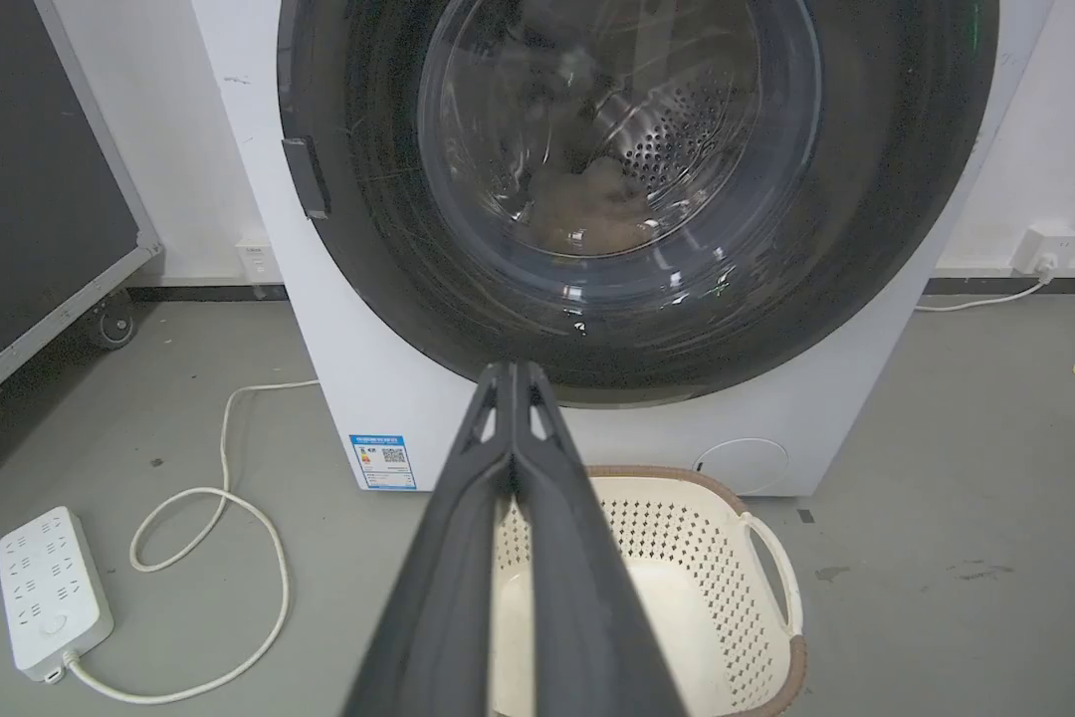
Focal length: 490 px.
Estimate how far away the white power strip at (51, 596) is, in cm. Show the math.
Physical span ~ 11.3 cm
Edges: (6, 612), (99, 580)
Span in the image = sqrt((99 - 6)**2 + (612 - 580)**2) = 98 px
Distance from the camera = focal length * physical span / span in the image = 490 * 11.3 / 98 = 56.5 cm
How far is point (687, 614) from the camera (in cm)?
54.6
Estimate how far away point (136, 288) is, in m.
1.16
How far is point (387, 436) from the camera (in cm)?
59.8
